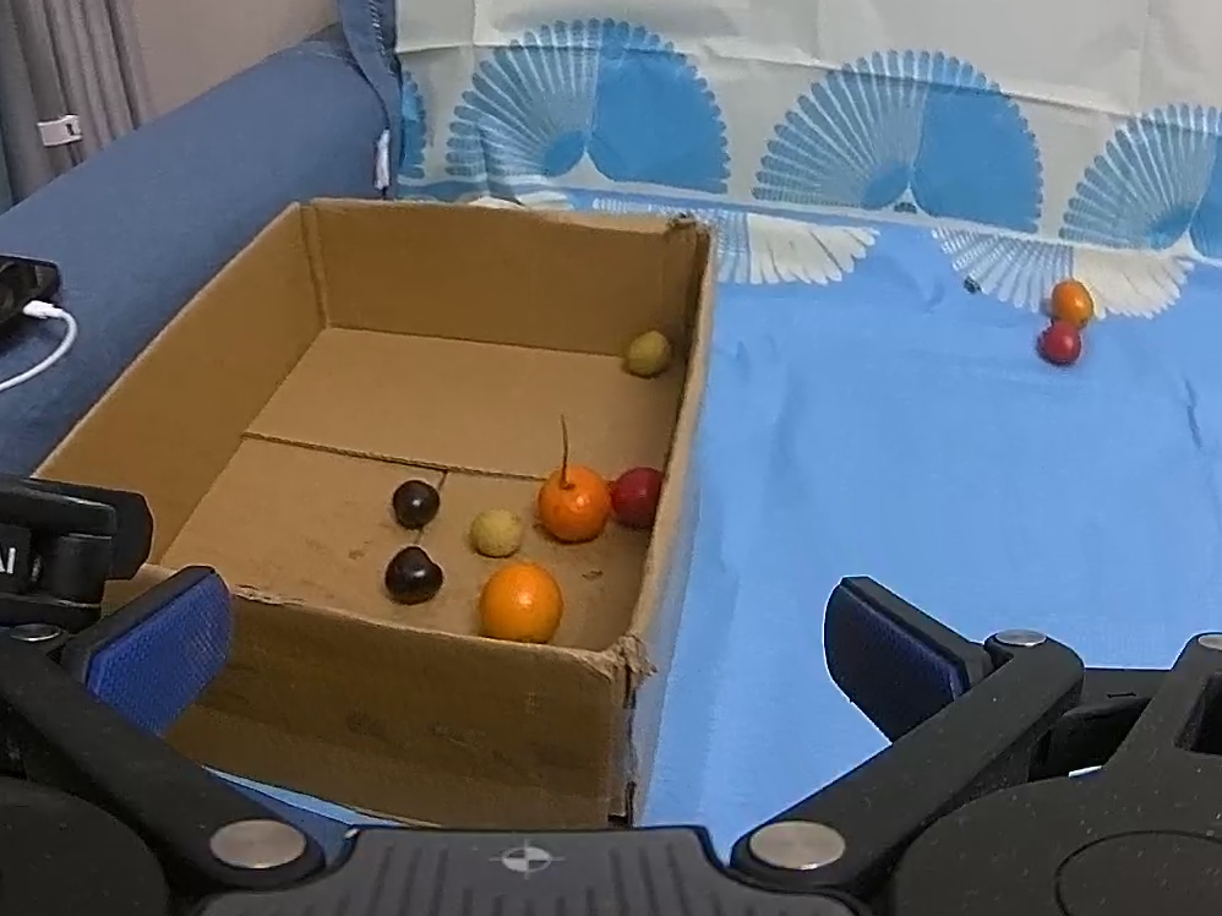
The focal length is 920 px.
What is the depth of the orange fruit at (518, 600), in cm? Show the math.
True size ≈ 3.7 cm
Edge pixels: (481, 596), (562, 605)
Size in the image = √((562 − 481)² + (605 − 596)²) = 81 px
Depth = focal length × true size ÷ size in the image = 920 × 3.7 ÷ 81 = 42.0 cm
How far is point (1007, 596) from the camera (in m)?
0.441
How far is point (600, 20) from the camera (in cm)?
78.7
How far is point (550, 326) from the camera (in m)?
0.614
